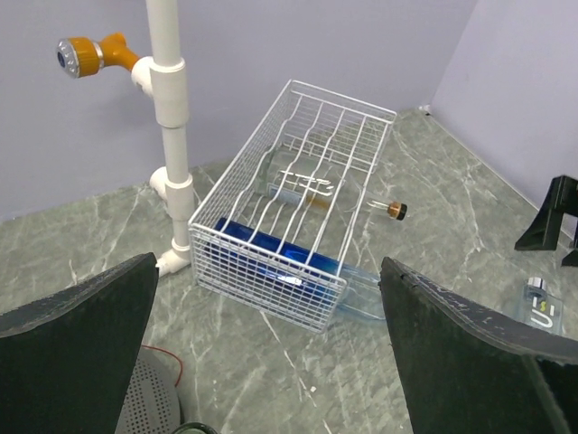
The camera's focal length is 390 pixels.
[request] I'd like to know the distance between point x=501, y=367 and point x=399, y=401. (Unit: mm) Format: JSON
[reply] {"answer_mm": 502}
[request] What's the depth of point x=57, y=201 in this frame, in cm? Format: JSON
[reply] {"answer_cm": 63.6}
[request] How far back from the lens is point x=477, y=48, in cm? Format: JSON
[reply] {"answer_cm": 84.4}
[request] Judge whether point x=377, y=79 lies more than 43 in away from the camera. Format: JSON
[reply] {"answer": false}
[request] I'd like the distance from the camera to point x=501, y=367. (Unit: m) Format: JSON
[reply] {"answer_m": 0.069}
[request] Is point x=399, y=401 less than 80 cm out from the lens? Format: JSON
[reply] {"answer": true}
